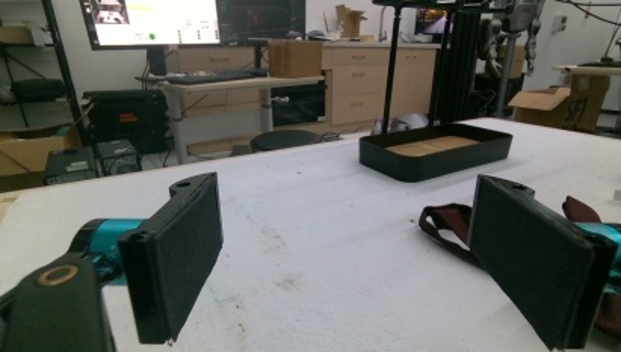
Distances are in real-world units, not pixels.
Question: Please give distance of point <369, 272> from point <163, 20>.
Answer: around 166.9 centimetres

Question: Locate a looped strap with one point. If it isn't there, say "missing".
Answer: <444, 222>

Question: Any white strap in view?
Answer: no

